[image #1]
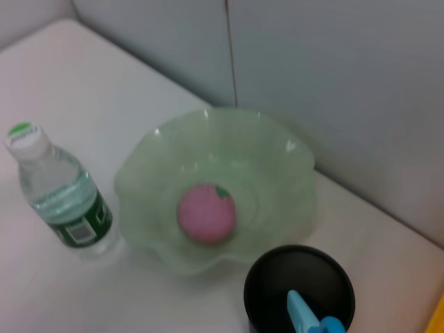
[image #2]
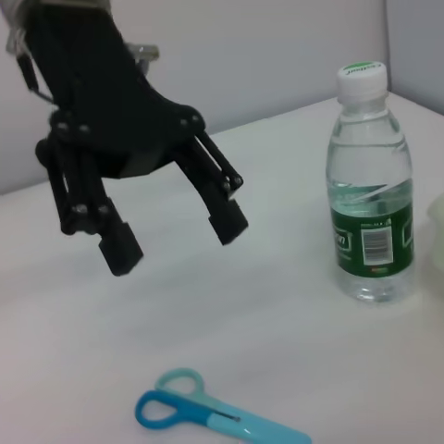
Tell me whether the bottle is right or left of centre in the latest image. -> right
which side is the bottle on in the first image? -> left
